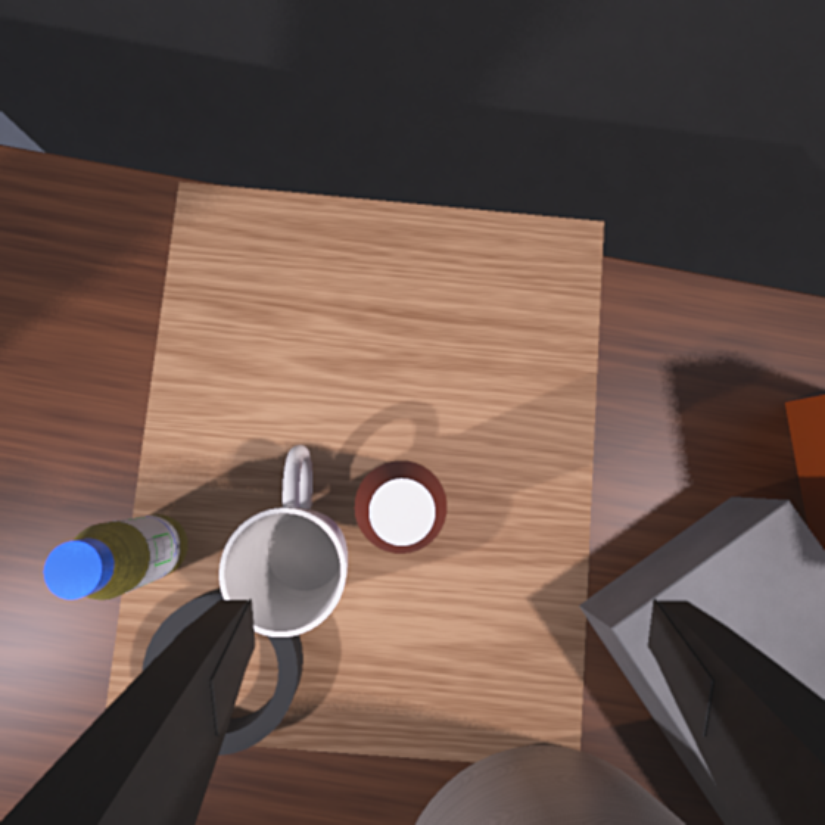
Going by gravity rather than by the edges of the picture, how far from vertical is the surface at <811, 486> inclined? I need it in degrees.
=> ~0°
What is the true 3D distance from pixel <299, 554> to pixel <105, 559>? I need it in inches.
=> ~5.2 inches
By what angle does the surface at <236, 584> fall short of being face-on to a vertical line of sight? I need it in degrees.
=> ~87°
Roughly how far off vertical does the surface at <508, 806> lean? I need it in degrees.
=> ~7°
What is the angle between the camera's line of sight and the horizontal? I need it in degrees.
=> ~83°
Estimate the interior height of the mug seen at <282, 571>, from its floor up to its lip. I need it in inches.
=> ~3.2 inches
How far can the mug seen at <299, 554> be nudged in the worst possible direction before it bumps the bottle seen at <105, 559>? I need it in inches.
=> ~1.9 inches
